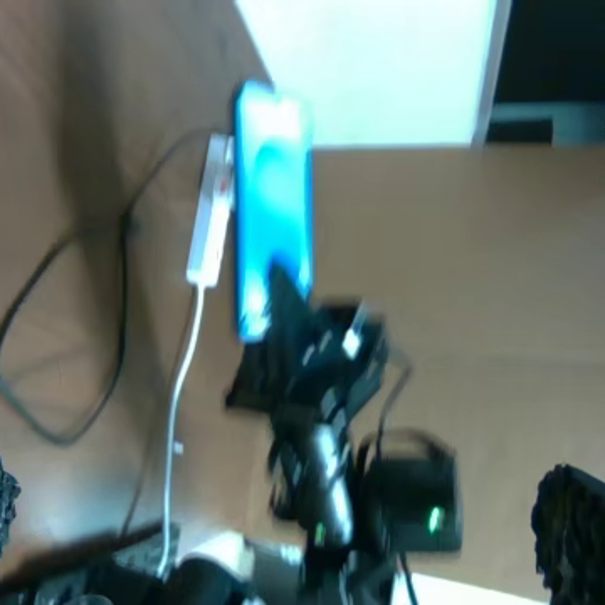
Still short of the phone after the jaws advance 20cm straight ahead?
Yes
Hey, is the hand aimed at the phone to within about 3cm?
Yes
